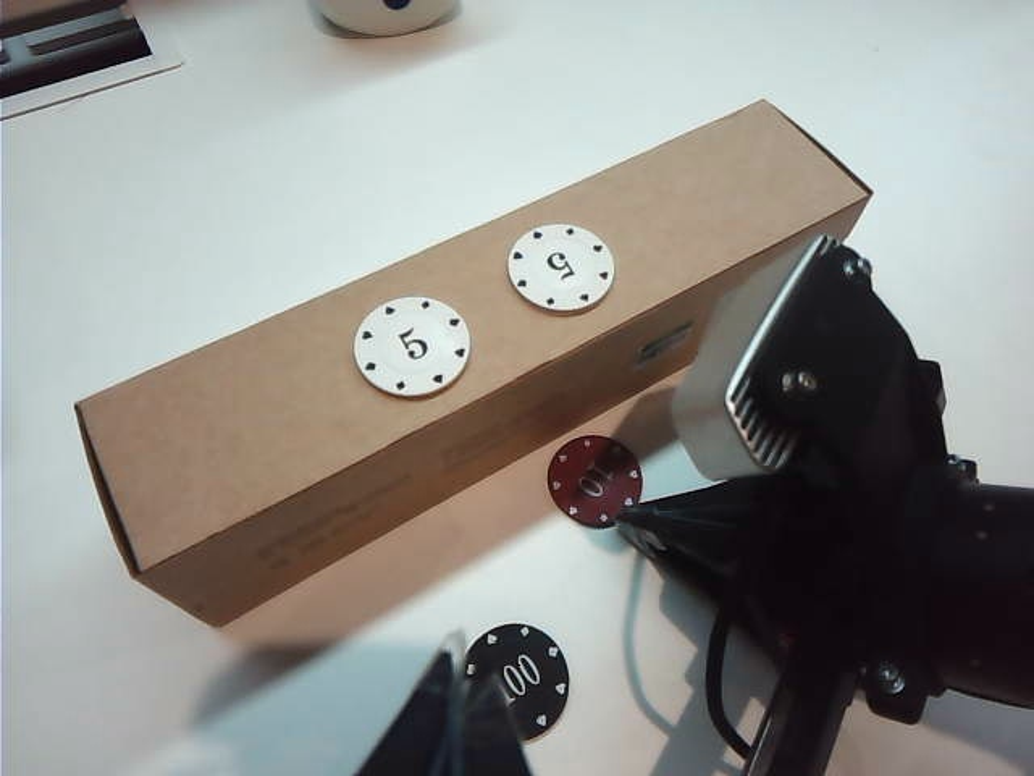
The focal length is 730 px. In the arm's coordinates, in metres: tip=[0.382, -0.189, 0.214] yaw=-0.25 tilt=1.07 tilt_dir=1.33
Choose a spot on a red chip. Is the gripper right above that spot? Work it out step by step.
Red chip: pixel (593, 472)
Where the gripper would land: below the image
Error right in the image ≈ 0.032 m
Error up in the image ≈ 0.113 m
Image right, in the arm's axes = (cos(yaw), sin(yaw)) = (cos(-0.25), sin(-0.25)) = (0.969, -0.247)
Image up, in the arm's axes = (-sin(yaw), cos(yaw)) = (0.247, 0.969)
Move = error right * image right + error up * image up = 0.032 * (0.969, -0.247) + 0.113 * (0.247, 0.969) = (0.059, 0.102) m
Goal = tip + move = (0.382, -0.189) + (0.059, 0.102) = (0.441, -0.087) m
Distance to move = sqrt(0.059^2 + 0.102^2) = 0.118 m
Lined up (within 0.02 m)? 0.118 >= 0.02, so no
